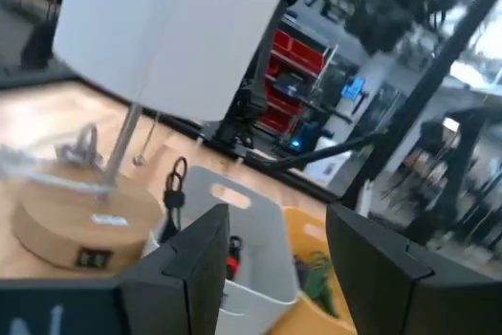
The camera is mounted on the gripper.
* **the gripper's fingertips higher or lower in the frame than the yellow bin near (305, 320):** higher
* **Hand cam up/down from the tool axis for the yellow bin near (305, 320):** down
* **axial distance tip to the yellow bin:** 12 centimetres
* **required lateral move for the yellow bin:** right
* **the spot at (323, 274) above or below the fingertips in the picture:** below
